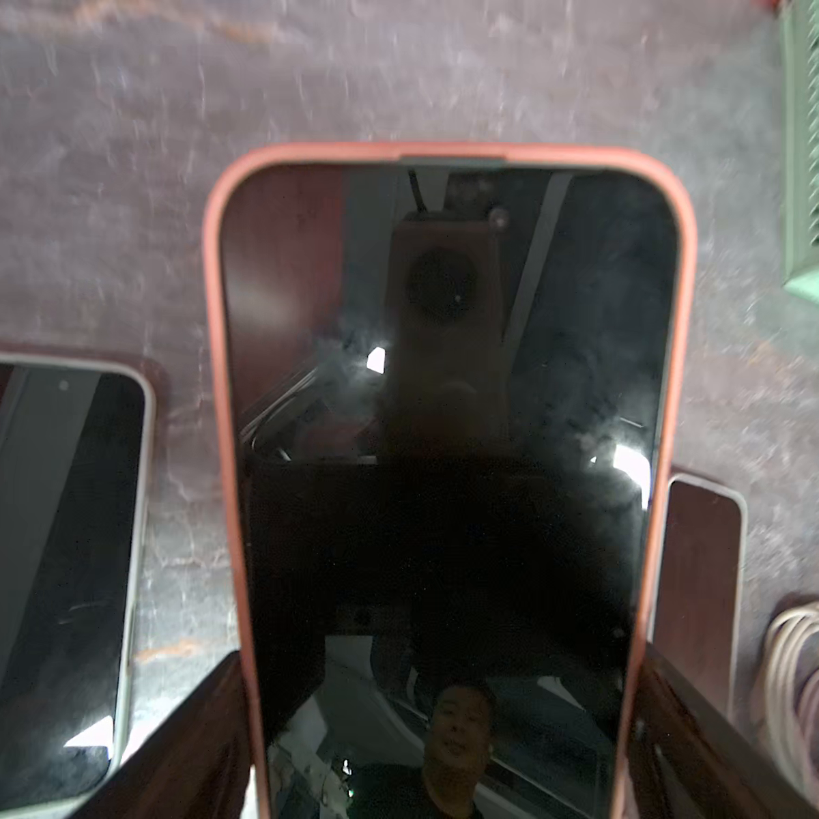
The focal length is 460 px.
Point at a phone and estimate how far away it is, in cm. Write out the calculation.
Location: (392, 462)
Endpoints: (223, 481), (660, 481)
Size in pixels = 660 − 223 = 437 px
Actual size ≈ 7.5 cm
Depth = focal length × actual size / size in pixels = 460 × 7.5 / 437 = 7.9 cm
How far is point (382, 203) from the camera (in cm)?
7.2
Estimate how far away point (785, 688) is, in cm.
30.7
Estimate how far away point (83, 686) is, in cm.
17.0
